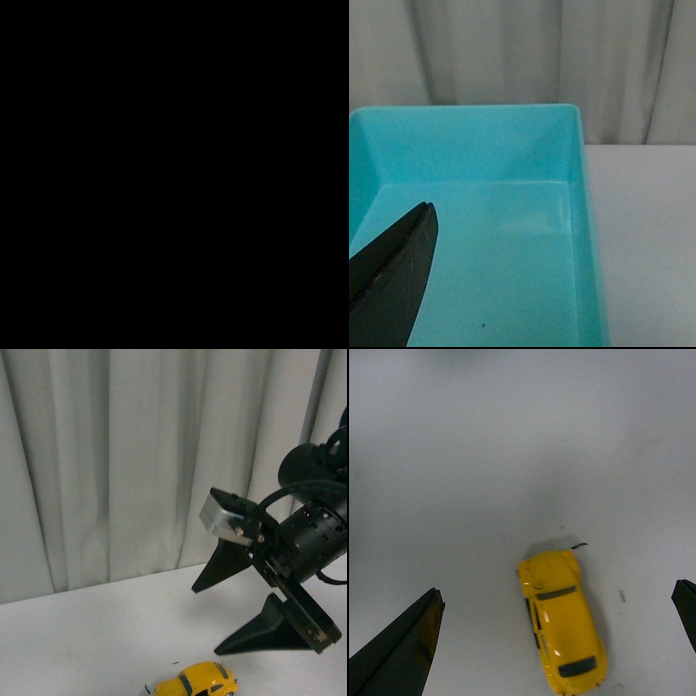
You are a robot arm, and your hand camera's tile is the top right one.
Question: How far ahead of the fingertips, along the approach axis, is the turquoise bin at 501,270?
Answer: 19.1 centimetres.

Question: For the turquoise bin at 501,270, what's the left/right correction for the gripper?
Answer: Left by 6.5 centimetres.

